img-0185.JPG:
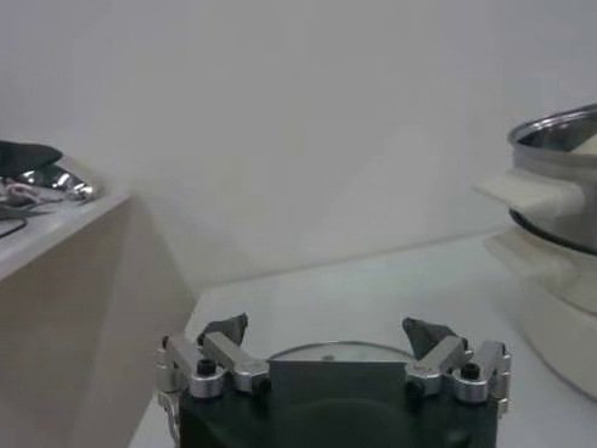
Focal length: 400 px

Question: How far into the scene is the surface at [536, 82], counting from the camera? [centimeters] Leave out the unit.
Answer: 59.9

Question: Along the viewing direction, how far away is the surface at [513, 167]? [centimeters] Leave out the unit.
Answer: 35.5

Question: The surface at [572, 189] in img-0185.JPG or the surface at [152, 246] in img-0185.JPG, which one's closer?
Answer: surface at [572, 189] in img-0185.JPG

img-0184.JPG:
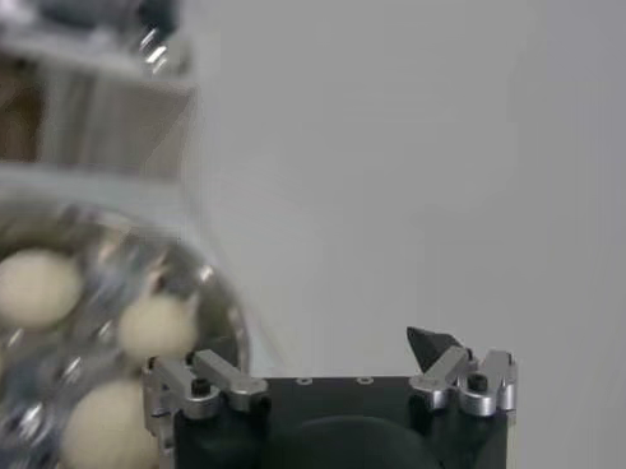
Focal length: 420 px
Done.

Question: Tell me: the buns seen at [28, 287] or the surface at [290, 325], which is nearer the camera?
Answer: buns seen at [28, 287]

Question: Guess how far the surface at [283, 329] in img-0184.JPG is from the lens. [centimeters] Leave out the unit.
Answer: 66.4

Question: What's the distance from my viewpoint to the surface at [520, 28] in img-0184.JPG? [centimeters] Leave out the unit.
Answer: 39.7

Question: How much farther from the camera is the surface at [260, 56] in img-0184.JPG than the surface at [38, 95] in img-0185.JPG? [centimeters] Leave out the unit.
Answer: 11.3

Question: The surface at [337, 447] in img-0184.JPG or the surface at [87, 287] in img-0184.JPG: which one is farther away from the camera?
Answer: surface at [87, 287] in img-0184.JPG

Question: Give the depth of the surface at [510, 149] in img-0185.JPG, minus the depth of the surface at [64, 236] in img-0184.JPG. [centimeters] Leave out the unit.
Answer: 20.5

